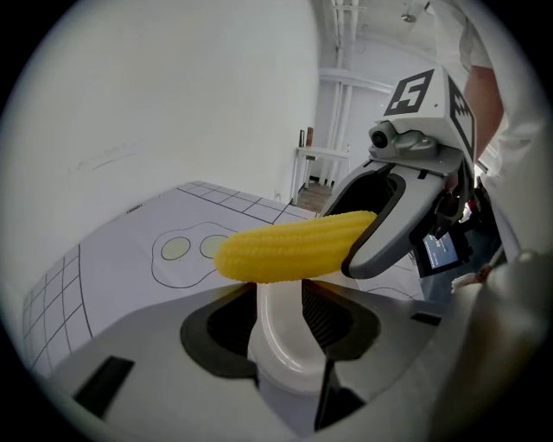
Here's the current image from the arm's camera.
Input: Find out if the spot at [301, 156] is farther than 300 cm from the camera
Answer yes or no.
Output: No
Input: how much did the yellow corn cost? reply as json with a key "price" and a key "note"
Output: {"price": null, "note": "can't tell from the photo"}
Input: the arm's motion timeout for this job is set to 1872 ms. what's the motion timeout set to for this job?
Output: 1872 ms
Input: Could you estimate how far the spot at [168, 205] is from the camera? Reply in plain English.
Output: Depth: 24.3 cm.
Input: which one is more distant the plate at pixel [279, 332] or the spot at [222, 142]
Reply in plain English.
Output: It would be the spot at [222, 142].
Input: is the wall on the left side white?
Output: yes, it is
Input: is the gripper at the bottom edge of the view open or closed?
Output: it's open
